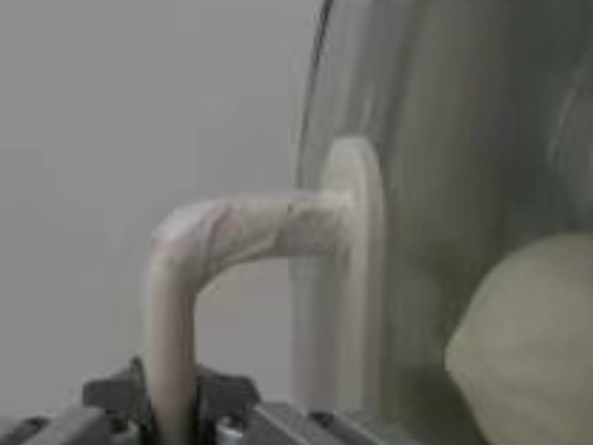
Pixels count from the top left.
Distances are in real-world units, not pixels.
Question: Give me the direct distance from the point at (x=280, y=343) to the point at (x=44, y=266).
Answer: 135 mm

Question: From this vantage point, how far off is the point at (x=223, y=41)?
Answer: 494 mm

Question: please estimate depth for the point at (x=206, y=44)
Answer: 492 mm

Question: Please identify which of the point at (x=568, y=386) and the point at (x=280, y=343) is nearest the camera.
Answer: the point at (x=568, y=386)

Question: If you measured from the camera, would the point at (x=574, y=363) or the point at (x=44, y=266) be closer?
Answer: the point at (x=574, y=363)

